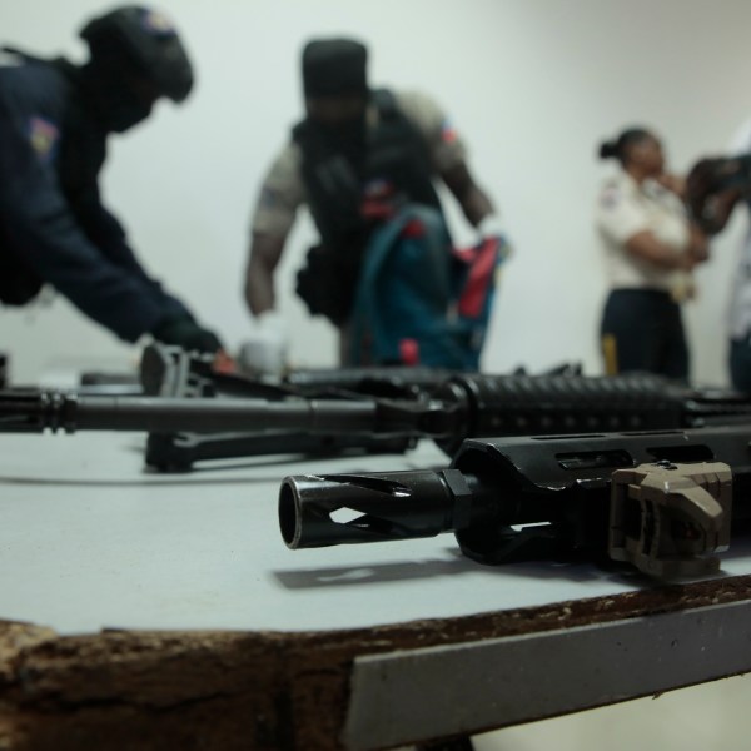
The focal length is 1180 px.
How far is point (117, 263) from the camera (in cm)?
347.1
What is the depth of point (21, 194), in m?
3.28
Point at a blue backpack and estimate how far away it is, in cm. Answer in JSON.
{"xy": [423, 294], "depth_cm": 369.2}
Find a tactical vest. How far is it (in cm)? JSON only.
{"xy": [358, 199], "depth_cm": 371.0}
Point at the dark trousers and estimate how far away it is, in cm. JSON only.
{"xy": [643, 333], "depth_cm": 422.2}
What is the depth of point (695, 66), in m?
4.45
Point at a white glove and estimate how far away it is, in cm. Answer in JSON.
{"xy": [265, 346], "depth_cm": 354.2}
